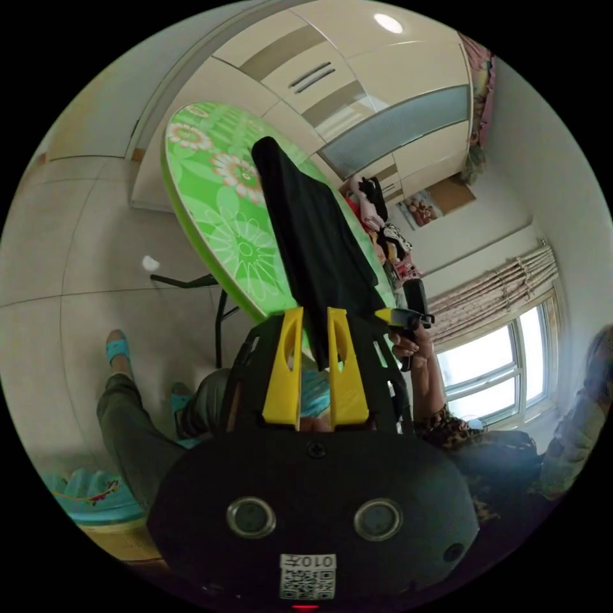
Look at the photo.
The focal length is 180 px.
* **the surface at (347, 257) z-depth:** 0.461 m
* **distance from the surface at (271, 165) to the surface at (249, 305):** 0.310 m
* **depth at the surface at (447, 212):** 2.040 m
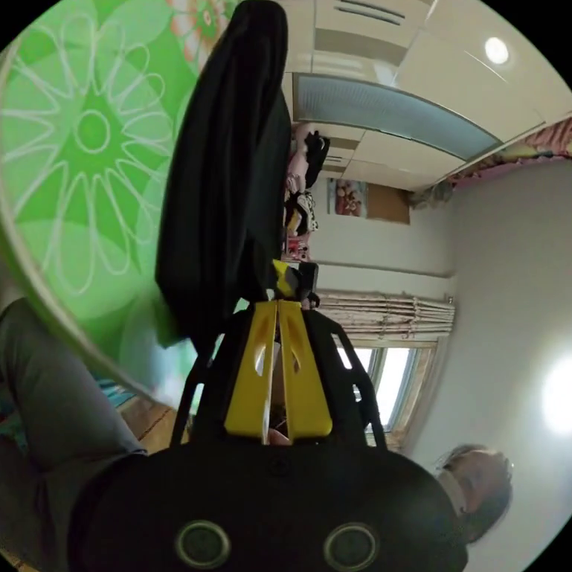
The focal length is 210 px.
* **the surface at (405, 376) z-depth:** 3.140 m
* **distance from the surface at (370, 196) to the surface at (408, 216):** 0.660 m
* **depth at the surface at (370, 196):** 2.854 m
